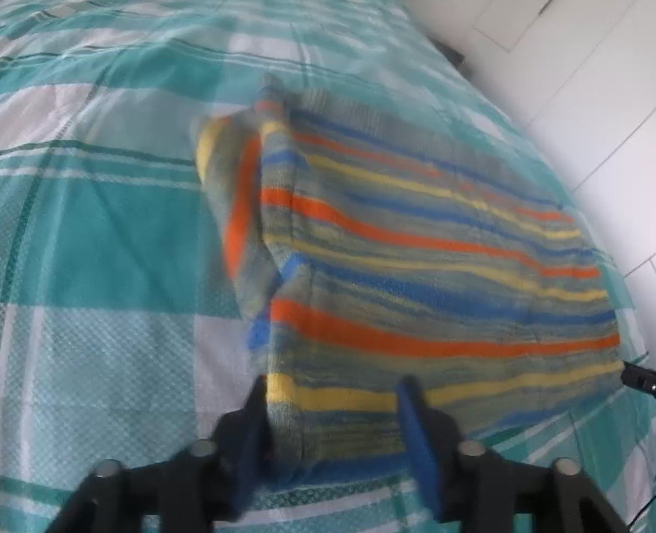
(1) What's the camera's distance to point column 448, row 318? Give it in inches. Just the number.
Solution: 7.2
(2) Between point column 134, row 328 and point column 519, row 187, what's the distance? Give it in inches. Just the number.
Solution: 15.5
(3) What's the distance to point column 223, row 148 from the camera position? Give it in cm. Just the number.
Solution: 17.8
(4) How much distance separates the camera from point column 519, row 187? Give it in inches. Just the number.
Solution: 13.3
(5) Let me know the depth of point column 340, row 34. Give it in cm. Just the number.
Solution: 47.2
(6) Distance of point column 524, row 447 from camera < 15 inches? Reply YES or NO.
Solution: YES
